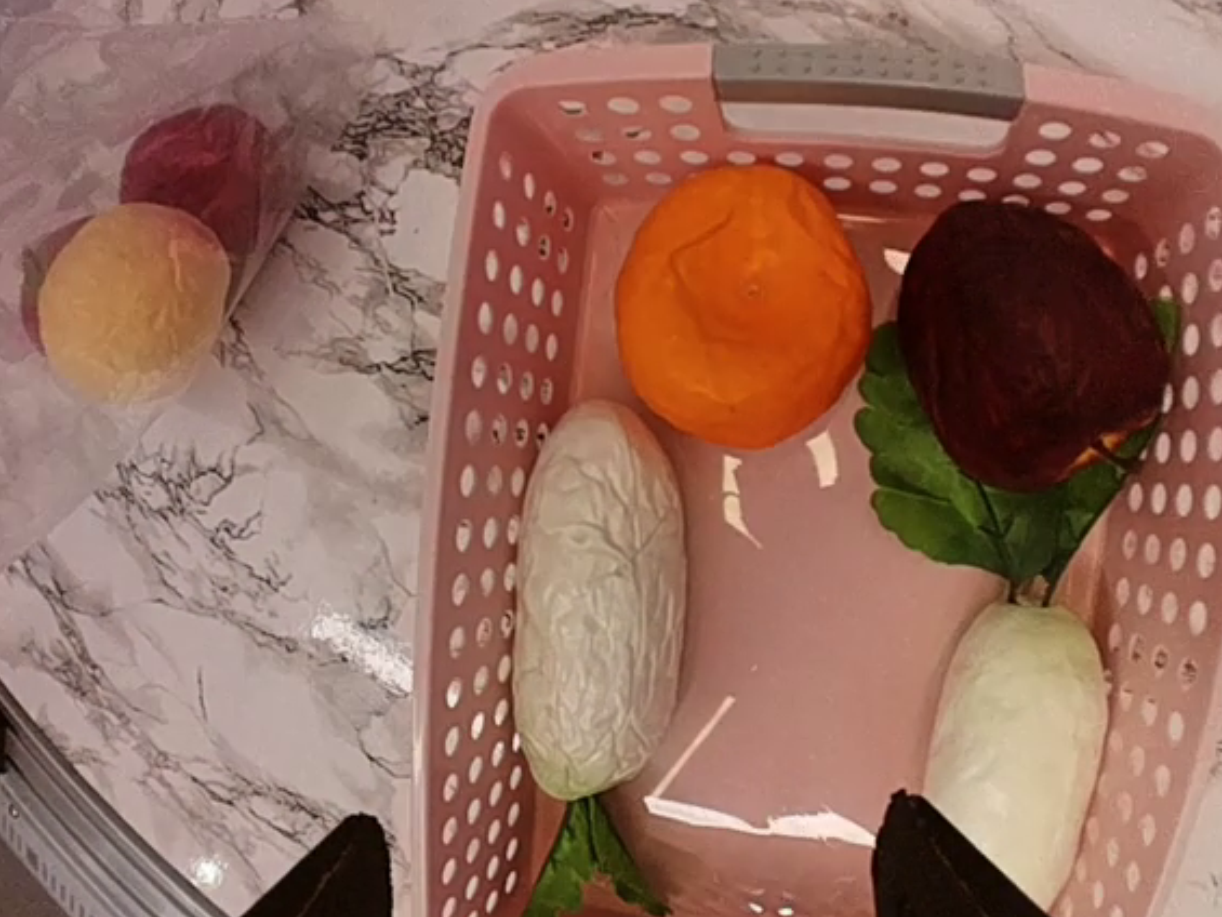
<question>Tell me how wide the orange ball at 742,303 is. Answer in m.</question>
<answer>0.070m</answer>
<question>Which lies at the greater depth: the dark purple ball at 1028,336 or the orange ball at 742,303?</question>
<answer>The orange ball</answer>
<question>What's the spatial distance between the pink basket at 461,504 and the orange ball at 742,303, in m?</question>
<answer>0.092m</answer>
